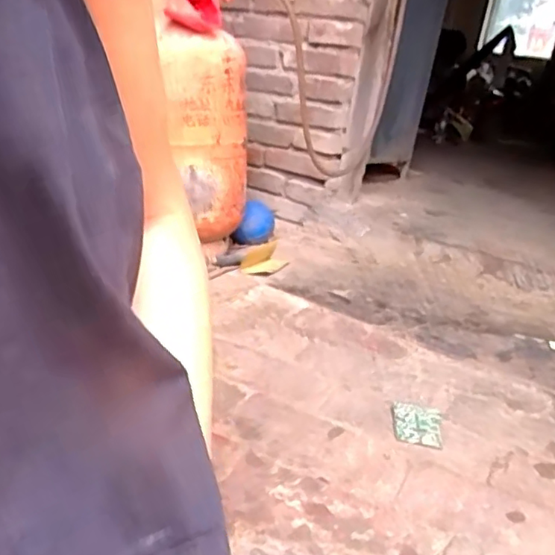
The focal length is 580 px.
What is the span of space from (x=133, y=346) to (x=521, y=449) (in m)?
0.728

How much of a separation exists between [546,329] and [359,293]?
0.393m

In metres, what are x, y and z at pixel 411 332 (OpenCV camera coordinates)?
(0.262, 0.107, 1.144)

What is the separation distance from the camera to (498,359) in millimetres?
1064

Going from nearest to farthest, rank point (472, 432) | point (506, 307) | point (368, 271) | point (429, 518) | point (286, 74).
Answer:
point (429, 518) → point (472, 432) → point (506, 307) → point (368, 271) → point (286, 74)

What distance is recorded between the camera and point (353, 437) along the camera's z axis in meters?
0.789

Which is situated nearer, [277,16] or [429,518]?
[429,518]

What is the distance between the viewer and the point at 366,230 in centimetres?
156.0

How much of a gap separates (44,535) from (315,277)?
3.873ft

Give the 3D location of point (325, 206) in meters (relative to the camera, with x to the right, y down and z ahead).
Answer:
(0.135, -0.201, 1.643)

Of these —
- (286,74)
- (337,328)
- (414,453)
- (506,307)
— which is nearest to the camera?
(414,453)

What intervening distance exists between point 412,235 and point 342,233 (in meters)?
0.191

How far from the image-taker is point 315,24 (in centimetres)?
156.4

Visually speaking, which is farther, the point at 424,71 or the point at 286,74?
the point at 424,71

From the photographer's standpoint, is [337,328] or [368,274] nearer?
[337,328]

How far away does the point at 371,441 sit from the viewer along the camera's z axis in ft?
2.573

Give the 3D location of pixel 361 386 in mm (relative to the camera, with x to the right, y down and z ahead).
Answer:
(132, 171, 920)

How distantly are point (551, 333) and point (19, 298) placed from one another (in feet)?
3.920

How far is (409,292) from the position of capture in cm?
129.2

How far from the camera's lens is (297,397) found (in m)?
0.895

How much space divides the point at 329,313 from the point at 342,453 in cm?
46.8

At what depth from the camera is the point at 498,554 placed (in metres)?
0.609

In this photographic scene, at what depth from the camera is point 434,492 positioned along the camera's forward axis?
2.305 feet
